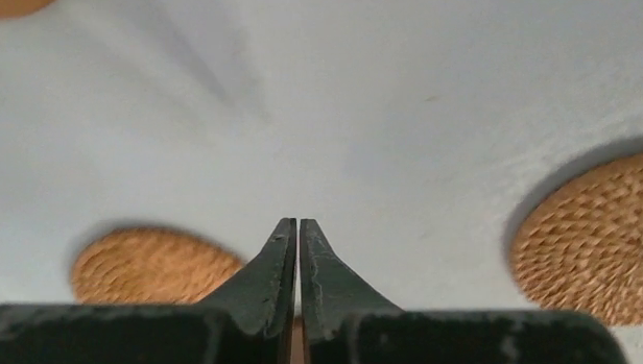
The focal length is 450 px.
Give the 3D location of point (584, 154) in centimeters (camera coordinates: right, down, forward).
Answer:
(9.3, -1.0, 16.2)

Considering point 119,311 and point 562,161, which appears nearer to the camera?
point 119,311

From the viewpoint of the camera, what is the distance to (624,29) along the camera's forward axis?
133 millimetres

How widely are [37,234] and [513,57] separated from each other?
0.216 metres

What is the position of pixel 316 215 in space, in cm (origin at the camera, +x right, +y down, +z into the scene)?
(-0.2, 1.4, 18.8)

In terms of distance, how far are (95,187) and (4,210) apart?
5.2 cm

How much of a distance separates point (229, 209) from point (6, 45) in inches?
3.92

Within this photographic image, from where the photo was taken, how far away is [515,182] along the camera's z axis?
0.172 m

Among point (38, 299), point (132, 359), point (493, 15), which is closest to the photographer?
point (132, 359)

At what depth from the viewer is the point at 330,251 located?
4.36 inches

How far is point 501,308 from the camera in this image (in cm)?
22.2

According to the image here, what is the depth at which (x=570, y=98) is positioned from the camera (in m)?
0.148

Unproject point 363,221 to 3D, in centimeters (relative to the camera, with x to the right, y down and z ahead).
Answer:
(1.7, 1.6, 18.9)

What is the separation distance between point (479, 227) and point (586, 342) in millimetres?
162

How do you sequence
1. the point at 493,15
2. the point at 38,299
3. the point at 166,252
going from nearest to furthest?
the point at 493,15, the point at 166,252, the point at 38,299

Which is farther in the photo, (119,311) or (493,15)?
(493,15)

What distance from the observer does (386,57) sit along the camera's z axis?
0.143 m

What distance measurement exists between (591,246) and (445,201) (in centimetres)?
6.4

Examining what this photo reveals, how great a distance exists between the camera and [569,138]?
158mm

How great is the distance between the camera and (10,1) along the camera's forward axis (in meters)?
0.135

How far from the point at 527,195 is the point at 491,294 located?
0.203ft

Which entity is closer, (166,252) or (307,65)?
(307,65)

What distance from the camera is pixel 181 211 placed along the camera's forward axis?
0.631ft
